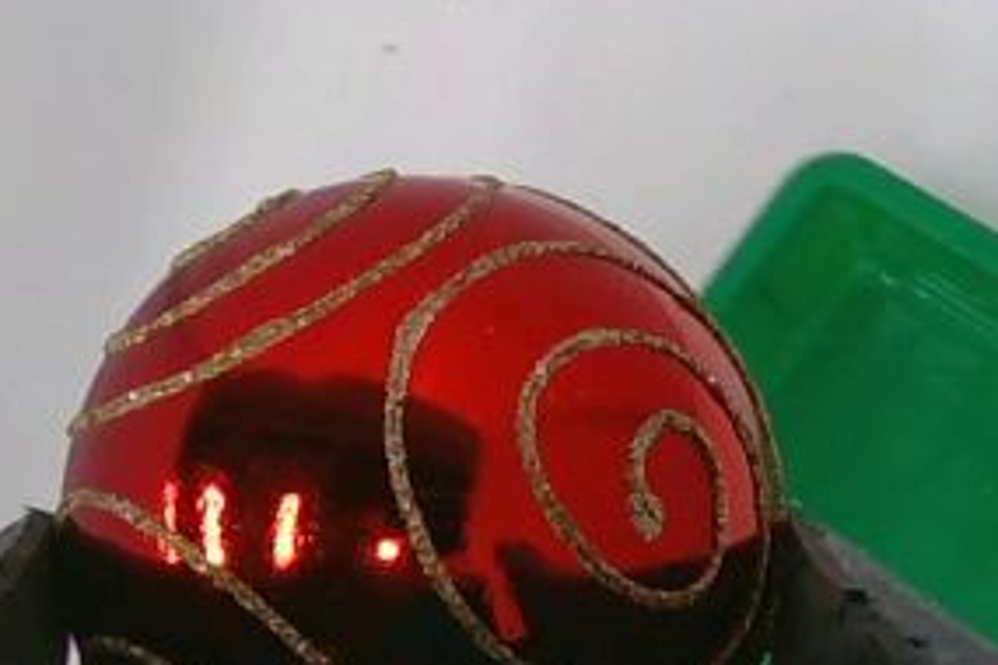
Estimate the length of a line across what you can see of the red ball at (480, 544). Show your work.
Real span ~ 6.8 cm
Endpoints: (65, 502), (769, 574)
Span in pixels = sqrt((769 - 65)**2 + (574 - 502)**2) = 708 px
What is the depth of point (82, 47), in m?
0.676
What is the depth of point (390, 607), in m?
0.117
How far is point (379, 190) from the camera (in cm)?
13.6
